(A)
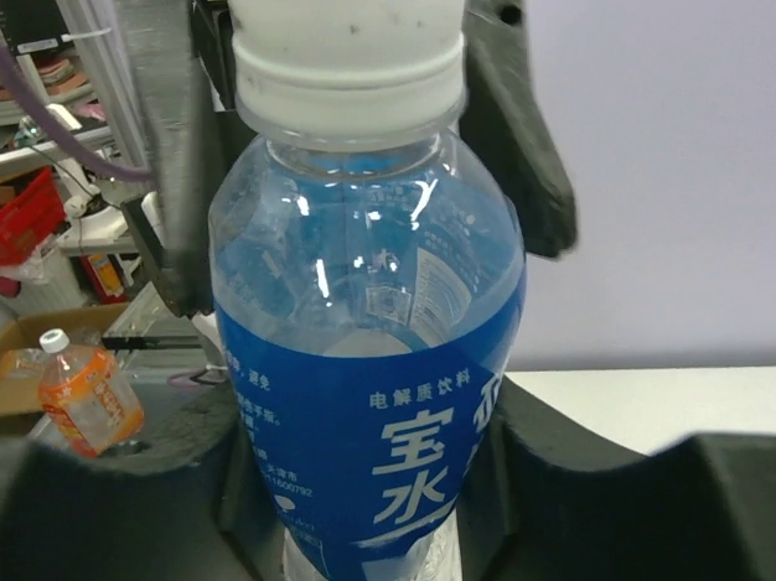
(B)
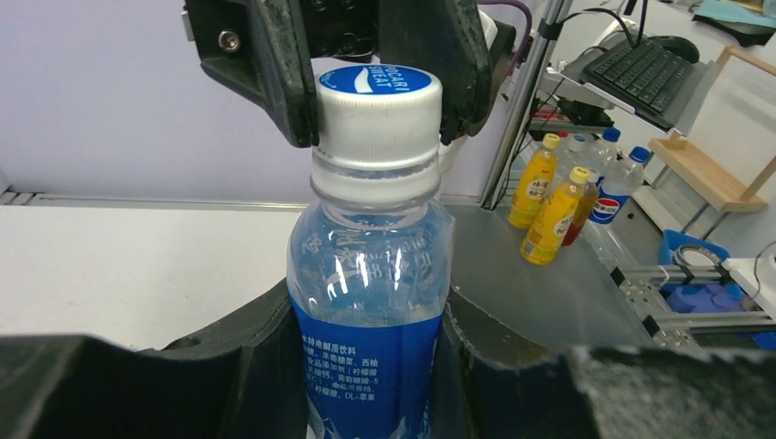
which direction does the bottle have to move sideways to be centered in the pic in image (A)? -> right
